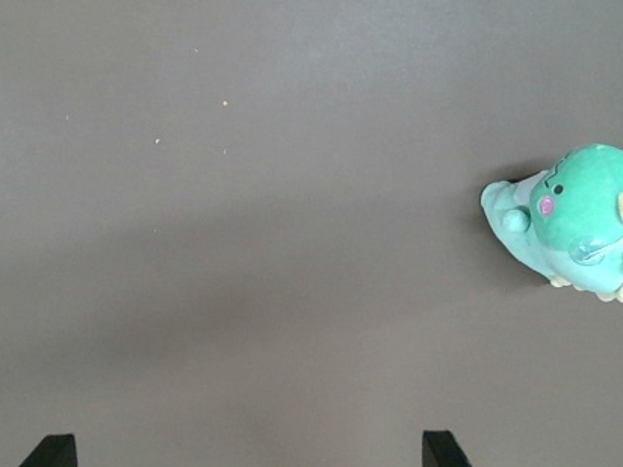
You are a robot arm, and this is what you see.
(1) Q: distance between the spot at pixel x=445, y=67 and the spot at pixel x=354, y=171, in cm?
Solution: About 14.1 cm.
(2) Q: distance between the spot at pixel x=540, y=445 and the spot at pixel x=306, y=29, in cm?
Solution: About 54.4 cm.
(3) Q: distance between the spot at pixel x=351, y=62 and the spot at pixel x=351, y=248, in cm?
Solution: About 19.7 cm.
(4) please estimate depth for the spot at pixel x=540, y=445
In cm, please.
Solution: About 69.7 cm.
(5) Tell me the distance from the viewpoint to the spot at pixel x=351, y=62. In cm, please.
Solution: About 60.3 cm.
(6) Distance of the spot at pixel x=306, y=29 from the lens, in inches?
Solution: About 23.5 in.
